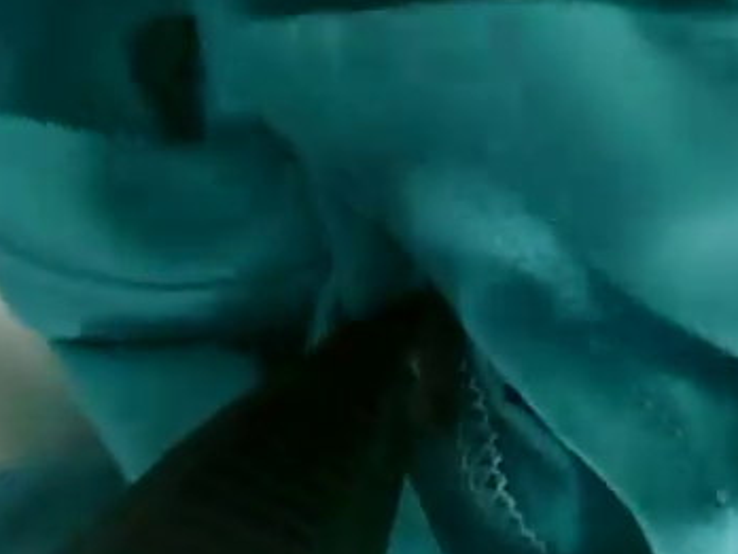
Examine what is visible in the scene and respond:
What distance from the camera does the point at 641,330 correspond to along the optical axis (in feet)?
0.393

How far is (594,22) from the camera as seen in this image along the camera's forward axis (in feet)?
0.341

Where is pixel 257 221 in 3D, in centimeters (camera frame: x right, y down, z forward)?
(-1.5, -0.8, 13.3)

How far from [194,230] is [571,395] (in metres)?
0.055

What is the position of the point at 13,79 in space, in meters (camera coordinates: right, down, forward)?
(-0.047, -0.027, 0.134)

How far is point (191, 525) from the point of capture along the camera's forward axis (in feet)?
0.303

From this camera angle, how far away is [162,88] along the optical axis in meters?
0.136

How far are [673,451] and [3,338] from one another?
0.341 ft

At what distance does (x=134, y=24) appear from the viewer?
0.133m

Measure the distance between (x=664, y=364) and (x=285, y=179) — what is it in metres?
0.056

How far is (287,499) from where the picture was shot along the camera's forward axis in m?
0.096

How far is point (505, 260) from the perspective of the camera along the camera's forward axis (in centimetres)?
11.9

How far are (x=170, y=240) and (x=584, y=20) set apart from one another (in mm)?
64

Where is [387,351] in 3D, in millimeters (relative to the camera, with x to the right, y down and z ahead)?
(2, 9, 118)

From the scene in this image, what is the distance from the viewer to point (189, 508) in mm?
94

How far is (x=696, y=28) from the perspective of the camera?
4.06 inches
